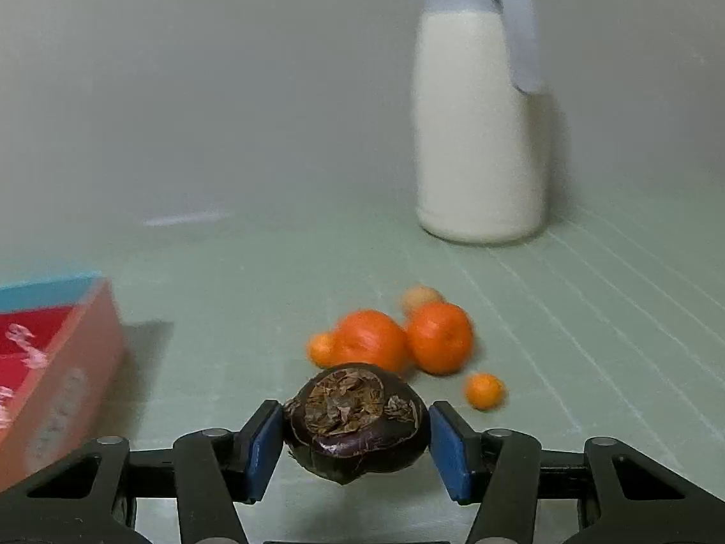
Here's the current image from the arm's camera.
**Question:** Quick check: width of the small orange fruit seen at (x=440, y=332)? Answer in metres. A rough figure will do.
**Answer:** 0.04 m

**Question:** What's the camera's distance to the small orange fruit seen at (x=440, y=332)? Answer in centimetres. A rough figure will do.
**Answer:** It's roughly 26 cm from the lens.

